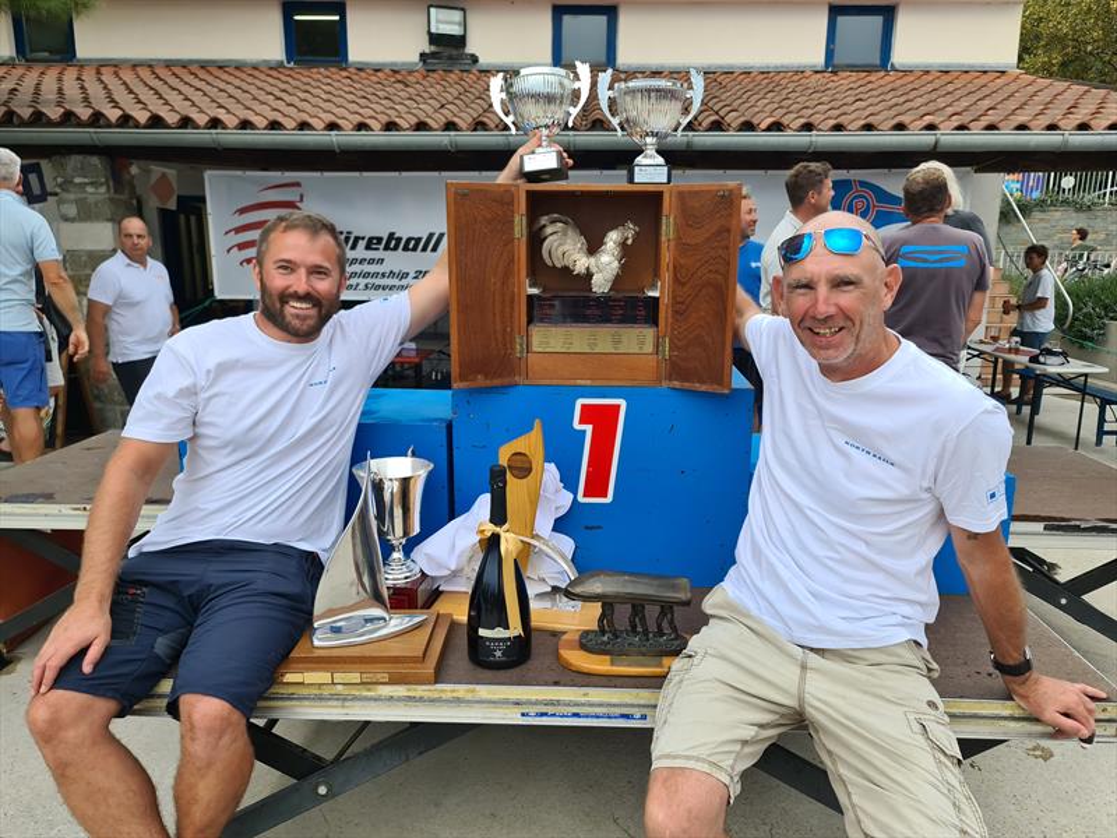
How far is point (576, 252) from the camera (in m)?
2.676
